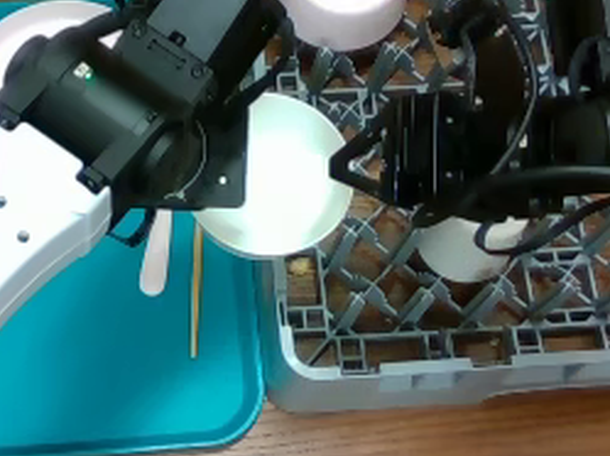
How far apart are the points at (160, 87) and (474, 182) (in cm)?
24.3
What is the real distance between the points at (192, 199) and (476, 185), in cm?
16.5
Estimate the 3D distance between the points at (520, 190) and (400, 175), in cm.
6.8
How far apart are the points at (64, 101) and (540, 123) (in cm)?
29.2
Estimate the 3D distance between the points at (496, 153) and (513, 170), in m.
0.014
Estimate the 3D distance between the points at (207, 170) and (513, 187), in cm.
17.4
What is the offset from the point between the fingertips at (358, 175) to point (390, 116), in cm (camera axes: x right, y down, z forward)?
0.4, -3.3, -7.6
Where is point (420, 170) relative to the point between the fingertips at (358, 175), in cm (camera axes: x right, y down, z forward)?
2.0, -0.1, -8.5
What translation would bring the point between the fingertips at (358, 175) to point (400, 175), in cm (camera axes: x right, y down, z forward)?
0.8, 0.2, -8.7
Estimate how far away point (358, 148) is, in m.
0.702
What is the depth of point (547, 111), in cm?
61.6
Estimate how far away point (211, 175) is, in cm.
65.9
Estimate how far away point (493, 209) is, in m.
0.668
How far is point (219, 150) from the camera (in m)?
0.659
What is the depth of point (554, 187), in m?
0.617
